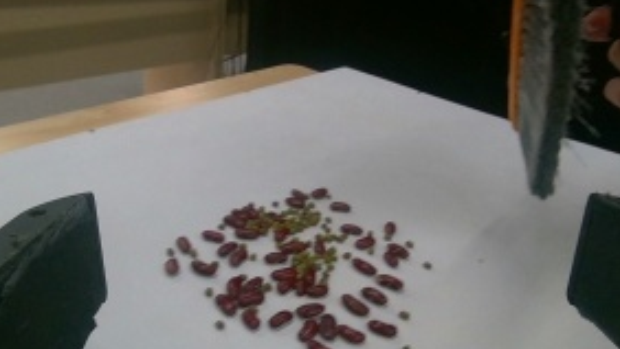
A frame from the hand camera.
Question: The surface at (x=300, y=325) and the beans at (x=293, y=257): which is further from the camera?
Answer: The beans at (x=293, y=257).

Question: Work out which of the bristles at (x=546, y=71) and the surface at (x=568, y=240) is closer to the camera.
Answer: The bristles at (x=546, y=71).

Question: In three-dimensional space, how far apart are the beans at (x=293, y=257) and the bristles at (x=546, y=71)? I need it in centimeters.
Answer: ~18.0 cm.

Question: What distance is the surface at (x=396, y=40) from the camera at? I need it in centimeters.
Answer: ~110.5 cm.

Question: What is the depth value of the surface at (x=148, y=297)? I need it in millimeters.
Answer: ~258 mm.

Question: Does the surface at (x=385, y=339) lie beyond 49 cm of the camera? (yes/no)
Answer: No.

